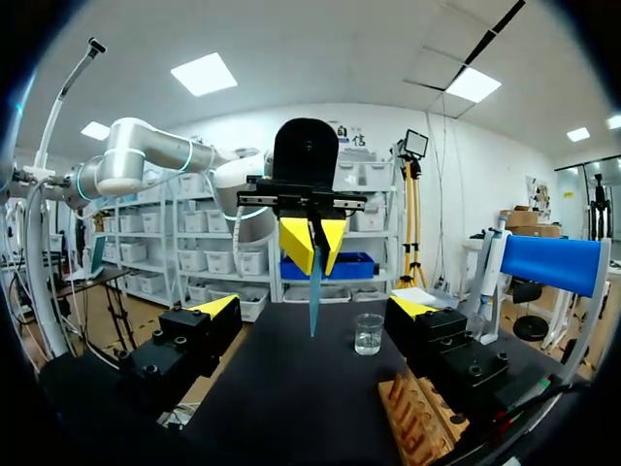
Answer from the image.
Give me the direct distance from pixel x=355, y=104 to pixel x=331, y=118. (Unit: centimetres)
41.7 cm
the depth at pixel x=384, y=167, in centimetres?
179.7 cm
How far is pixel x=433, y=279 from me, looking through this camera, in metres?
2.320 m
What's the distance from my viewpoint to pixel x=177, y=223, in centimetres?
195.9 cm
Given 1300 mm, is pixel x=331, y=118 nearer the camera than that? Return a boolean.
False
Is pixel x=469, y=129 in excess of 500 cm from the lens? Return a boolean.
False
